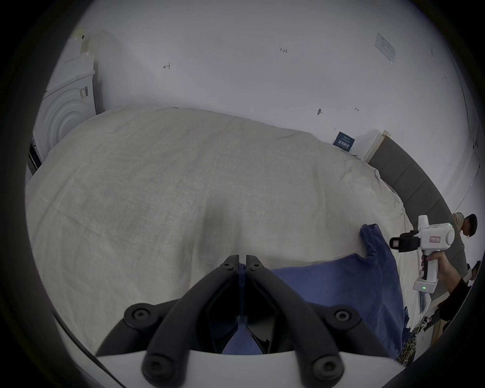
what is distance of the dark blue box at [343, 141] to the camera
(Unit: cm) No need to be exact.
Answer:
85 cm.
